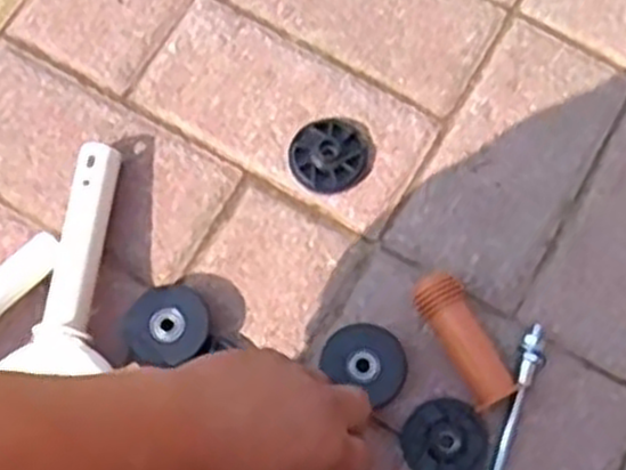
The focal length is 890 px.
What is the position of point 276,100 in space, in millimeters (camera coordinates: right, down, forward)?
(-25, -90, 598)

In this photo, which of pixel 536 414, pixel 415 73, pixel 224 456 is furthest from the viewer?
pixel 415 73

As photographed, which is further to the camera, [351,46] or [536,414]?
[351,46]

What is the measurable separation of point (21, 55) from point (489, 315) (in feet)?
1.168

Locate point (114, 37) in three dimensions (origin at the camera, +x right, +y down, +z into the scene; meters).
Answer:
(-0.136, -0.135, 0.610)

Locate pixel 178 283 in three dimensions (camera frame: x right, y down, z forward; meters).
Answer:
(-0.086, 0.031, 0.569)

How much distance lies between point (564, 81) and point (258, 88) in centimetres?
21.1

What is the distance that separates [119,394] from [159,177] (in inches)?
9.04

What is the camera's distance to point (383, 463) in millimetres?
546

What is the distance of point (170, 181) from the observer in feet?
1.913

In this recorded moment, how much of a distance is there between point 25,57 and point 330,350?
28.4 centimetres

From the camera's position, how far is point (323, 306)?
569 millimetres

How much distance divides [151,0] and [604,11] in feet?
1.045

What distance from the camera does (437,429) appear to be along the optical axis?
54.5 centimetres

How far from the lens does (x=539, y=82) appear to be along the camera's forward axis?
612 mm

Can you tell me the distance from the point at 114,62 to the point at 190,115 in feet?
0.215

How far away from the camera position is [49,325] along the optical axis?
1.712ft

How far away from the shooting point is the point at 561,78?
2.015 ft

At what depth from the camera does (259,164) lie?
0.591m

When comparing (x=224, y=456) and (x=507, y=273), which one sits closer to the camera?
(x=224, y=456)

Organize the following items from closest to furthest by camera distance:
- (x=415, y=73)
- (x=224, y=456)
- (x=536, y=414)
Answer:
(x=224, y=456) < (x=536, y=414) < (x=415, y=73)

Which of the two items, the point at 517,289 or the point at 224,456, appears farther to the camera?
the point at 517,289

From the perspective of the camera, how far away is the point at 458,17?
0.624 m
